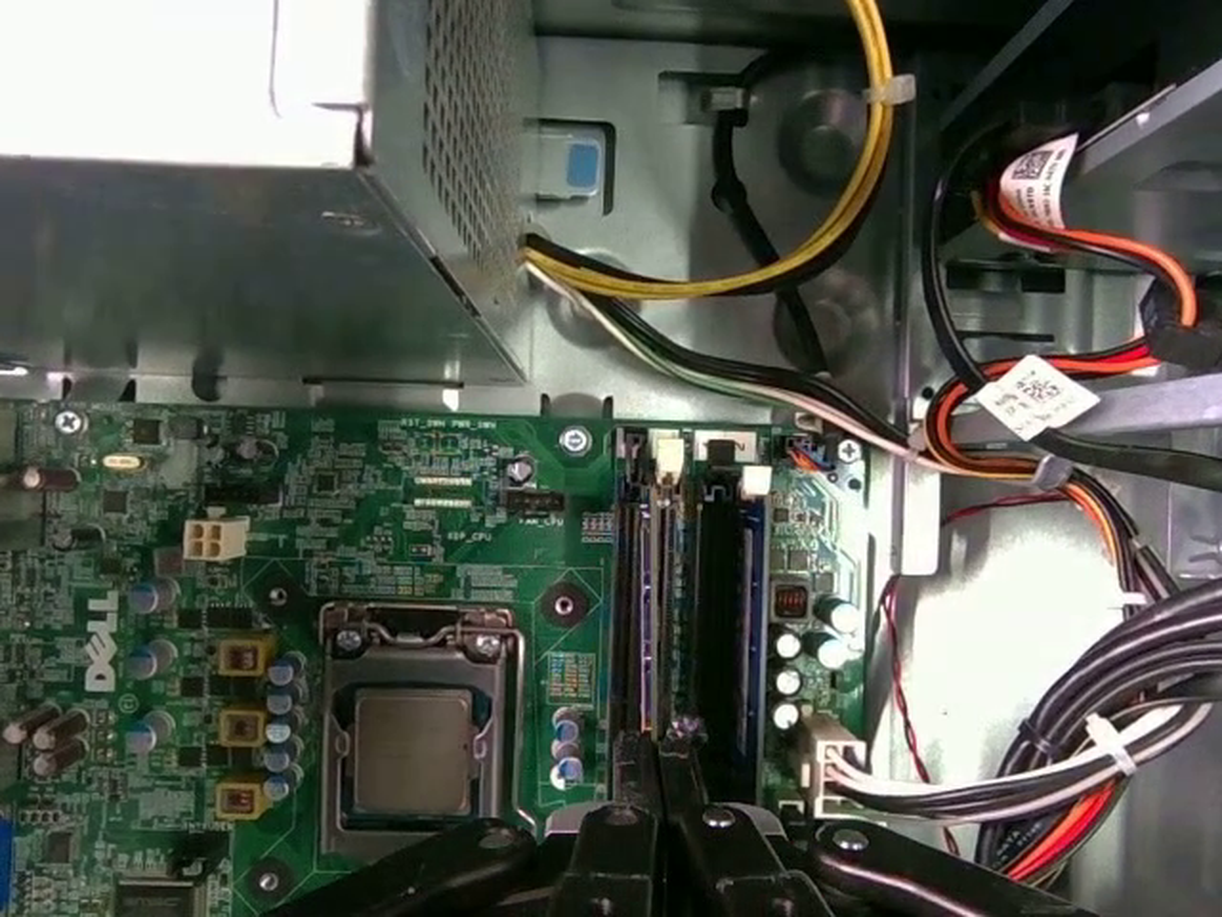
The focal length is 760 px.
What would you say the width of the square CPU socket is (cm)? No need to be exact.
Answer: I'd put it at 3 centimetres.
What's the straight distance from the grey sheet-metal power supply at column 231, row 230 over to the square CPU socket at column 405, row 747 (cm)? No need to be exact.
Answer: Close to 15 centimetres.
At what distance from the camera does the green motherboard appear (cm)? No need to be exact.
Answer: It's 20 centimetres away.
